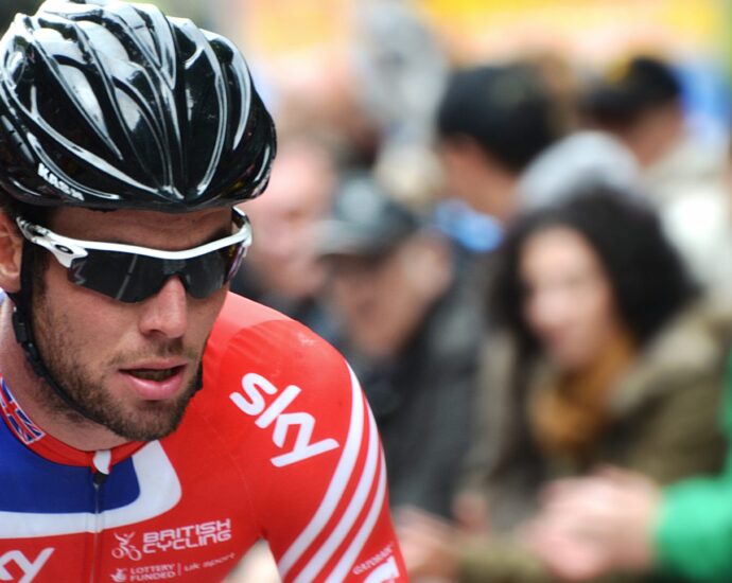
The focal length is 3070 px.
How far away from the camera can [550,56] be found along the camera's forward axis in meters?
13.8

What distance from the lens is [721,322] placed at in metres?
9.34

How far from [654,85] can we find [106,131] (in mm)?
10479

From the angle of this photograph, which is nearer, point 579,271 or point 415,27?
point 579,271

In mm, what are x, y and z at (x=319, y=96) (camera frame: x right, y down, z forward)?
(-268, -1131, 17812)

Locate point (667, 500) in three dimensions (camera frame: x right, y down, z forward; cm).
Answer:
(87, 61, 888)

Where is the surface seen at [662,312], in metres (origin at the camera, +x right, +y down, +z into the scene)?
(0.94, 0.07, 9.75)

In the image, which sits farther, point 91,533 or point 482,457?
point 482,457

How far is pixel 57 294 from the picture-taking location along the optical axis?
5453 mm

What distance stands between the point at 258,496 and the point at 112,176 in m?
1.03

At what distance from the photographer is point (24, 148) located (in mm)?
5293

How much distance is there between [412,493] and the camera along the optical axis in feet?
34.3

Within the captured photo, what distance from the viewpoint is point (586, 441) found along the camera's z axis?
31.7ft

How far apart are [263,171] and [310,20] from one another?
18.5m

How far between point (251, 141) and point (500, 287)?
16.2ft

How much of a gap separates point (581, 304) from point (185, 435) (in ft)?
13.0

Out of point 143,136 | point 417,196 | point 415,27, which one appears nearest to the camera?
point 143,136

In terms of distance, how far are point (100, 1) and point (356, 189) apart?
6.25m

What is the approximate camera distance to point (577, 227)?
33.1 feet

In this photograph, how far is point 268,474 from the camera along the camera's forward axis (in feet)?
19.5

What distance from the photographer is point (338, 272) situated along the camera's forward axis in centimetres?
1148

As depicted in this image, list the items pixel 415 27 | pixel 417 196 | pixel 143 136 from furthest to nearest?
pixel 415 27 > pixel 417 196 > pixel 143 136

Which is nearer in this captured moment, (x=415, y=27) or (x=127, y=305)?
(x=127, y=305)
